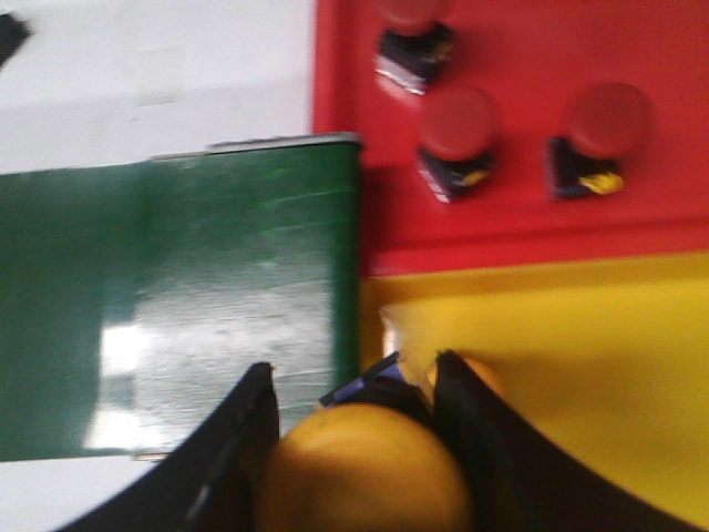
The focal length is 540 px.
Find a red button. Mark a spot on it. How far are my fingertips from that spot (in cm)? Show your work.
Where the fingertips would meet: at (365, 403), depth ≈ 11.7 cm
Red button: at (612, 113), depth ≈ 24.9 cm
Ahead = object depth − fingertip depth = 24.9 − 11.7 = 13.2 cm
Right of the fingertips ≈ 11.5 cm
Down from the fingertips ≈ -9.5 cm
Straight-line distance = √(ahead² + right² + down²) = √(13.2² + 11.5² + (-9.5)²) = 19.9 cm
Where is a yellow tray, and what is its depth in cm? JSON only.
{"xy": [596, 344], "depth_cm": 30.8}
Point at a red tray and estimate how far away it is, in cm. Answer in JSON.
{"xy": [533, 52], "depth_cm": 34.3}
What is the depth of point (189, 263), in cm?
27.7
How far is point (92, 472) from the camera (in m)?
0.339
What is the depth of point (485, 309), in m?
0.318
